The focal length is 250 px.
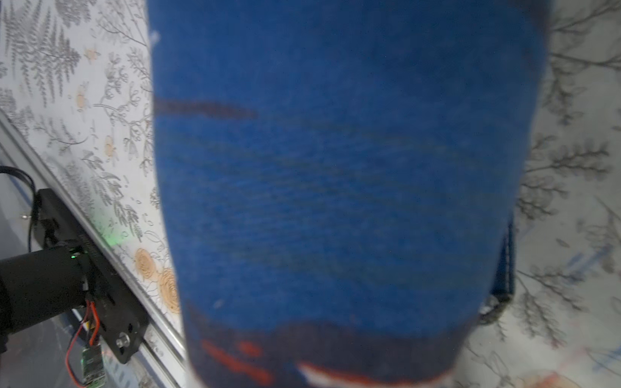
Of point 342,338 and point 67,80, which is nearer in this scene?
point 342,338

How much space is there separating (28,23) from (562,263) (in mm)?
474

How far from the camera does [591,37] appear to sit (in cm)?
9.8

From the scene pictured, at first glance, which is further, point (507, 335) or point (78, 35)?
point (78, 35)

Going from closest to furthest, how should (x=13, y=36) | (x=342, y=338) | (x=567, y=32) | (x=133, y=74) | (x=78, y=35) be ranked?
(x=342, y=338)
(x=567, y=32)
(x=133, y=74)
(x=78, y=35)
(x=13, y=36)

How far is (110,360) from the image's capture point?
283 millimetres

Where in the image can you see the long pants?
(342,172)

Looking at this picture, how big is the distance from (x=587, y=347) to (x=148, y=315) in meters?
0.314

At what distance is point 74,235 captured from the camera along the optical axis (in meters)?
0.266

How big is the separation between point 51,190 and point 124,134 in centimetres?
15.4

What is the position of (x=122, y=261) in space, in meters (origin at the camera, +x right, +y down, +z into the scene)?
(-0.188, 0.063, 0.252)

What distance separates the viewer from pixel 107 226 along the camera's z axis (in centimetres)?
25.6

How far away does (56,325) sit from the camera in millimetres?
336

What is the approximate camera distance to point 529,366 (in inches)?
4.61

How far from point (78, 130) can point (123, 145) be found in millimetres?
73

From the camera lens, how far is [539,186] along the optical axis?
4.28 inches

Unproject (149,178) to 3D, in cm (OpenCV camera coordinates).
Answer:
(-13.8, -1.2, 21.8)

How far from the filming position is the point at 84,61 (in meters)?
0.237
